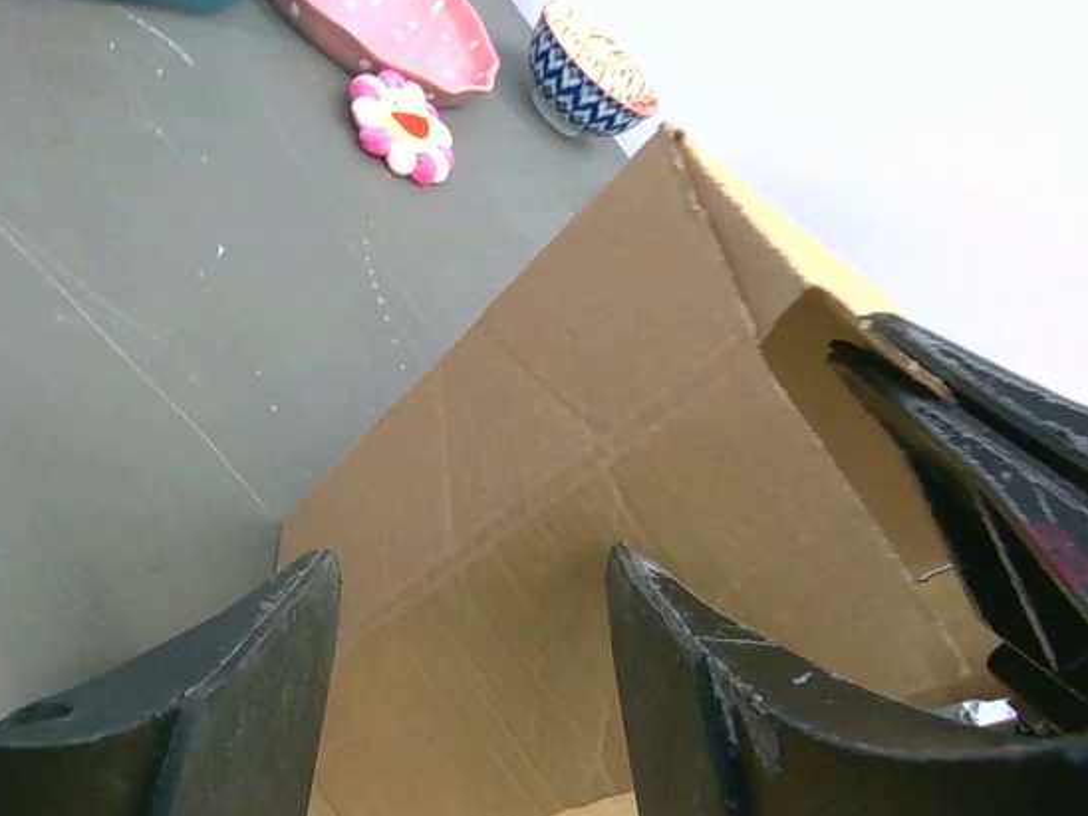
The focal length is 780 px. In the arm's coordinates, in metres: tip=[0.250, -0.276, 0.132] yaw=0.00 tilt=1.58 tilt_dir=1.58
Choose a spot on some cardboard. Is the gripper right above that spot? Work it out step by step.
Cardboard: at (614, 469)
Spot straight below the gripper: (232, 752)
Error right in the picture ≈ 0.014 m
Error up in the picture ≈ 0.012 m
Picture right, in the arm's axes = (cos(yaw), sin(yaw)) = (cos(0.00), sin(0.00)) = (1.000, 0.000)
Picture up, in the arm's axes = (-sin(yaw), cos(yaw)) = (0.000, 1.000)
Move = error right × picture right + error up × picture up = 0.014 × (1.000, 0.000) + 0.012 × (0.000, 1.000) = (0.014, 0.012) m
New position = tip + move = (0.250, -0.276) + (0.014, 0.012) = (0.264, -0.264) m
Distance to move = √(0.014² + 0.012²) = 0.018 m
Lined up (within 0.02 m)? 0.018 < 0.02, so yes
